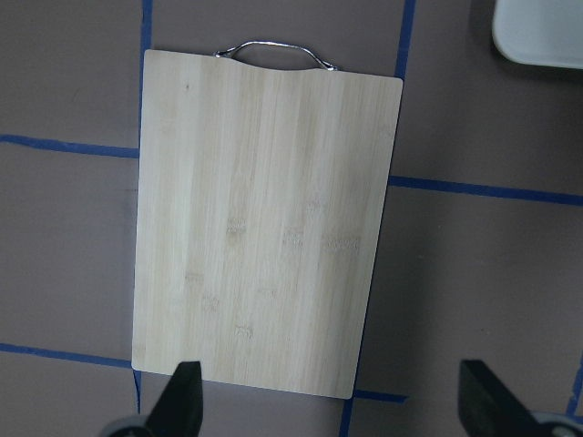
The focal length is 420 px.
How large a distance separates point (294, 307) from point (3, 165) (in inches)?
13.17

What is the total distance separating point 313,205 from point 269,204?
44mm

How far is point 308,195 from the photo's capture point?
41.4cm

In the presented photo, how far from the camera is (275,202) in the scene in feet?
1.370

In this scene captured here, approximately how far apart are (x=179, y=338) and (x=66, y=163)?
216 millimetres

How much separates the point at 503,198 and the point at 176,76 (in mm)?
335

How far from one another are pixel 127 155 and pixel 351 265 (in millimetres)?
251

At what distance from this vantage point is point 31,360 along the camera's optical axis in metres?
0.480

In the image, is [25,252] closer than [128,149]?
No

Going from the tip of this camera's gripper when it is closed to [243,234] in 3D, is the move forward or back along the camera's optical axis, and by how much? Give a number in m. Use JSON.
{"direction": "forward", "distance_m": 0.265}

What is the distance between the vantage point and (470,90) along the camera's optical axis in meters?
0.393

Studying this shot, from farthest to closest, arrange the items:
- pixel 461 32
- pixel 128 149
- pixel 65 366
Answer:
1. pixel 65 366
2. pixel 128 149
3. pixel 461 32

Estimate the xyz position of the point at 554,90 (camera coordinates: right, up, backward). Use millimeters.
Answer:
(240, 120, -388)

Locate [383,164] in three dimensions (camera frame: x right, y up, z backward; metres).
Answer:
(0.085, 0.054, -0.404)

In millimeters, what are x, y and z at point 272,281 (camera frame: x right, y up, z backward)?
(-22, -63, -434)

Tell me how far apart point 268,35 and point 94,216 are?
0.253 metres

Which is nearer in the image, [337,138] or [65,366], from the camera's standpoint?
[337,138]

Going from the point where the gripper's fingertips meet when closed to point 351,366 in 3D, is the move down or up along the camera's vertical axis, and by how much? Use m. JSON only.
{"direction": "down", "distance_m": 0.098}

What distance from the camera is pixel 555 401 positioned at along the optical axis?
0.453 meters

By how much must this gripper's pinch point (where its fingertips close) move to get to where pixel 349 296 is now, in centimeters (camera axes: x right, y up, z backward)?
(4.4, -2.1, -27.4)

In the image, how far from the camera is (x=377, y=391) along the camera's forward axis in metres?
0.462

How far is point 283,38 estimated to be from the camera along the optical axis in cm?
39.3

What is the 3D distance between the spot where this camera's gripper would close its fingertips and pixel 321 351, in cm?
29.9

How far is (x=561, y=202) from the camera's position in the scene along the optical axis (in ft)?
1.338

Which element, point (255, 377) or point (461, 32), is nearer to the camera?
point (461, 32)

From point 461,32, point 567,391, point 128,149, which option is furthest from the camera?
point 567,391

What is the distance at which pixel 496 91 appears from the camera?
39.1cm
